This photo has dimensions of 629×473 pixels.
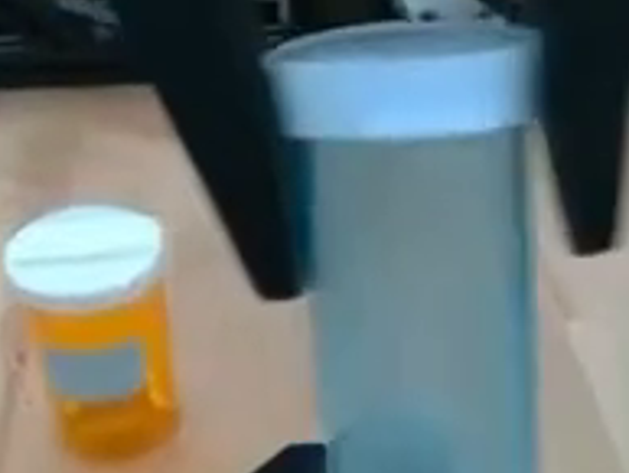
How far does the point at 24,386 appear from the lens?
35.5 centimetres

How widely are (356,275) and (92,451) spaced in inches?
9.75

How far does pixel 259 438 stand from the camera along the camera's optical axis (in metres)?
0.329

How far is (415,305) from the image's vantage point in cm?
9.3

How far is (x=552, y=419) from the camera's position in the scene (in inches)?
13.03

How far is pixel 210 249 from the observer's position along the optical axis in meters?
0.417

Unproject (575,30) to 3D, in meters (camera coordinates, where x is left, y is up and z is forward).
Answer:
(-0.022, 0.017, 0.089)

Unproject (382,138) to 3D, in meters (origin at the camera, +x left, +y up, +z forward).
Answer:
(-0.006, 0.008, 0.088)

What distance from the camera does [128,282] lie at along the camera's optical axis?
0.957ft

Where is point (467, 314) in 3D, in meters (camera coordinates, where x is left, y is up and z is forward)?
(-0.014, -0.007, 0.093)

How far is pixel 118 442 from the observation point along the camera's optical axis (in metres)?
0.321

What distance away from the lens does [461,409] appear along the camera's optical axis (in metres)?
0.096

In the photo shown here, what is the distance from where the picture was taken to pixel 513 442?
0.325 feet

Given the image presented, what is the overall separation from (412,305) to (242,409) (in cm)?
25.5
